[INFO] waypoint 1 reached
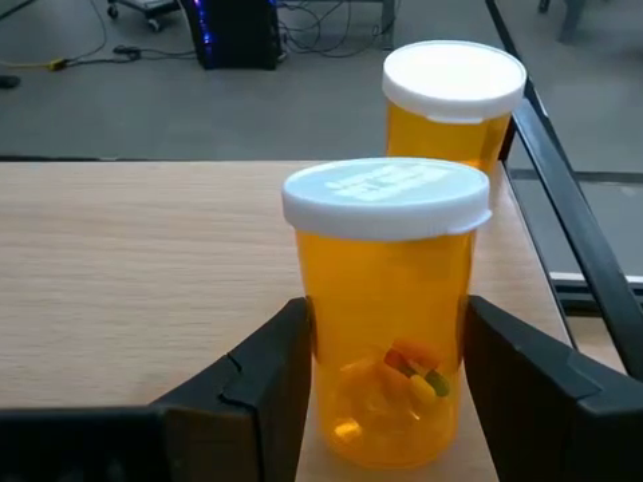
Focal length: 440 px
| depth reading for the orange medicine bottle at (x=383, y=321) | 9.3cm |
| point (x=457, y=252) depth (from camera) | 9.0cm |
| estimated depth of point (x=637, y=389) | 5.8cm |
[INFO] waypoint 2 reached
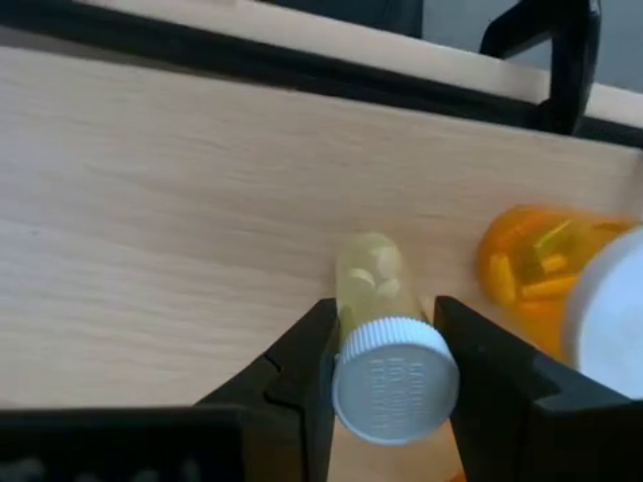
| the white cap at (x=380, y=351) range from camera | 7.5cm |
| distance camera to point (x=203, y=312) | 14.7cm |
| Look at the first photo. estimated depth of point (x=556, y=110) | 226.9cm |
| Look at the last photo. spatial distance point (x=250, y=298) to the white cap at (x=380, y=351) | 7.9cm |
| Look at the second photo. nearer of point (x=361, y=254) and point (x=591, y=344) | point (x=591, y=344) |
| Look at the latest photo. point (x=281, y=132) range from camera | 13.5cm |
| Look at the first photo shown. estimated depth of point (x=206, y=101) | 236.6cm |
